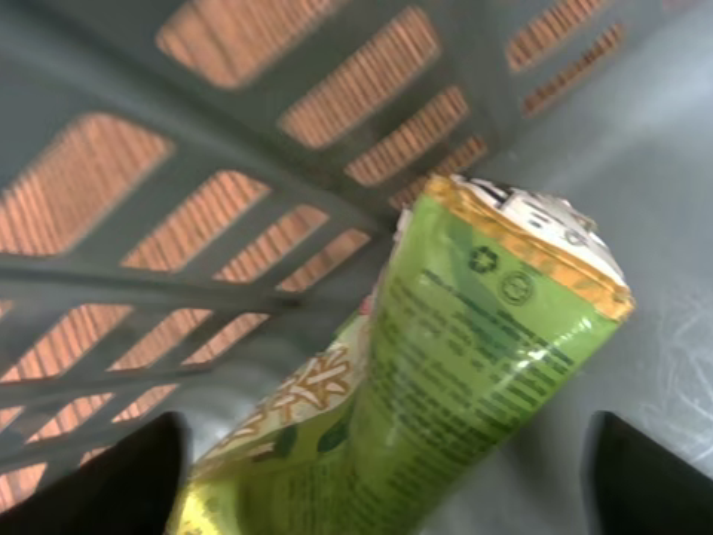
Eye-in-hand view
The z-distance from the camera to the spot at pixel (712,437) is 11.4 cm.
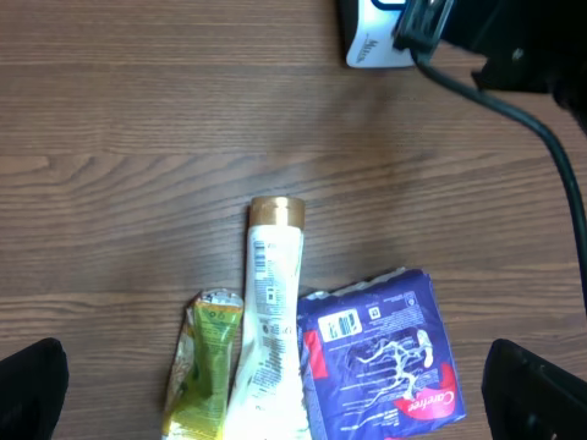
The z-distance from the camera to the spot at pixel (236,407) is 32.1 cm.
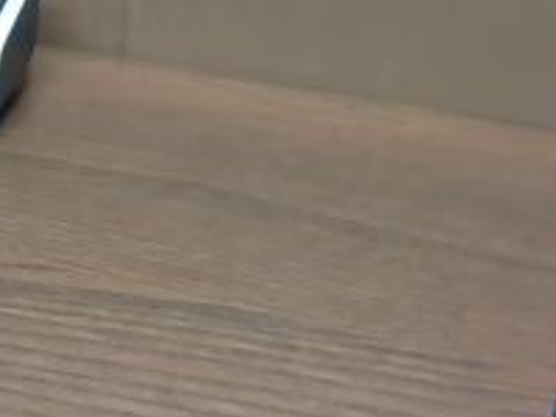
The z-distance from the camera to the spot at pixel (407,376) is 40.4 cm.
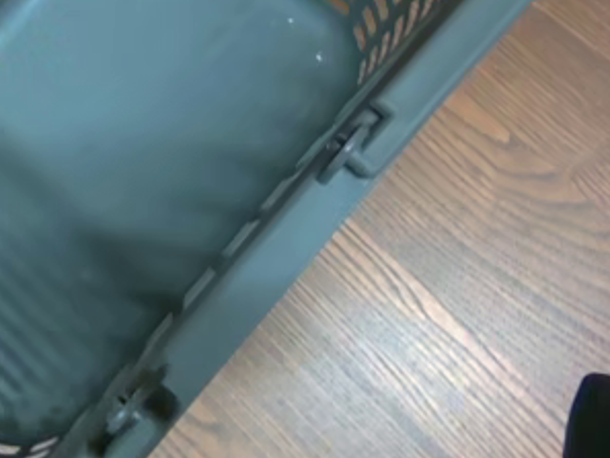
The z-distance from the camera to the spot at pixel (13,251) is 43.6 cm.
